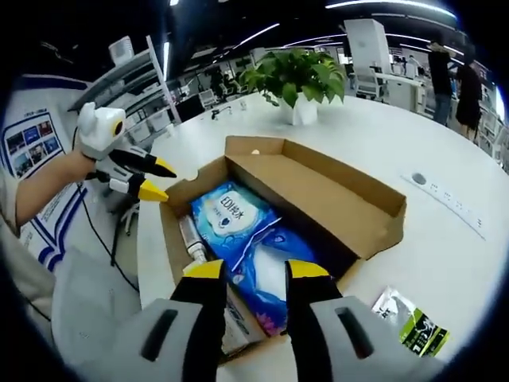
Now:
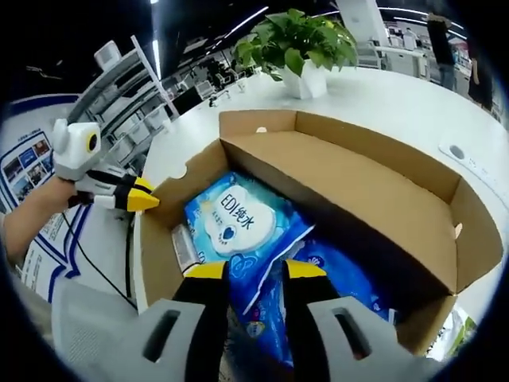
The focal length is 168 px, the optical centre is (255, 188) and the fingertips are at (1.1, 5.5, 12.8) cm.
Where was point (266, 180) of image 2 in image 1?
[255, 189]
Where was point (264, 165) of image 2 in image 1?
[254, 179]
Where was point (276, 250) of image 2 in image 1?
[255, 231]
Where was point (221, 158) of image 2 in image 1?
[223, 170]
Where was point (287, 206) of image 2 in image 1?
[266, 206]
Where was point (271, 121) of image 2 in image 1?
[264, 146]
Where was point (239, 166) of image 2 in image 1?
[236, 177]
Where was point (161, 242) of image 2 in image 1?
[171, 226]
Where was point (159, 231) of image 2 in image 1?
[169, 219]
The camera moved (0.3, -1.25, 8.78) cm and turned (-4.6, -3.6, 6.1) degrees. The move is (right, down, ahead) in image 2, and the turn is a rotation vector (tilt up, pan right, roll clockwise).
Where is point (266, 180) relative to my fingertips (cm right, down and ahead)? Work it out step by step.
In image 1: (255, 189)
Lens distortion: small
With the camera's turn undone = (255, 189) rotated by (4.6, 3.6, -6.1) degrees = (265, 175)
Disparity in y = 175 - 180 = -5 px, too small to triangulate
Estimated depth ~ 17.2 cm
Right of the camera = (x - centre x) * depth / focal length = (266 - 255) * 17.2 / 168 = 1.1 cm
Down from the camera = (y - centre y) * depth / focal length = (180 - 188) * 17.2 / 168 = -0.8 cm
From the fingertips = (right, down, depth) - fingertips = (1.1, -0.8, 17.2) - (1.1, 5.5, 12.8) = (0.0, -6.3, 4.4) cm
Between the fingers? no
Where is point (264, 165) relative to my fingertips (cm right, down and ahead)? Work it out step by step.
In image 1: (254, 179)
Lens distortion: small
With the camera's turn undone = (254, 179) rotated by (4.6, 3.6, -6.1) degrees = (263, 165)
Disparity in x = 263 - 264 = -1 px, too small to triangulate
Estimated depth ~ 15.4 cm
Right of the camera = (x - centre x) * depth / focal length = (264 - 255) * 15.4 / 168 = 0.8 cm
Down from the camera = (y - centre y) * depth / focal length = (165 - 188) * 15.4 / 168 = -2.1 cm
From the fingertips = (right, down, depth) - fingertips = (0.8, -2.1, 15.4) - (1.1, 5.5, 12.8) = (-0.3, -7.6, 2.6) cm
Between the fingers? no
